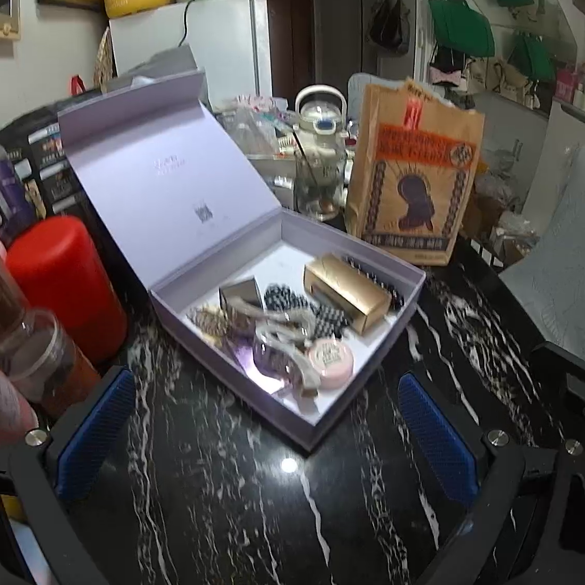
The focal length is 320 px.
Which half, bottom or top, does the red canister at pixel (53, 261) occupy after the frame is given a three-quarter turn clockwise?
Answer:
bottom
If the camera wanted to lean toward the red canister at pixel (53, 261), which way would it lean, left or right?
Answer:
left
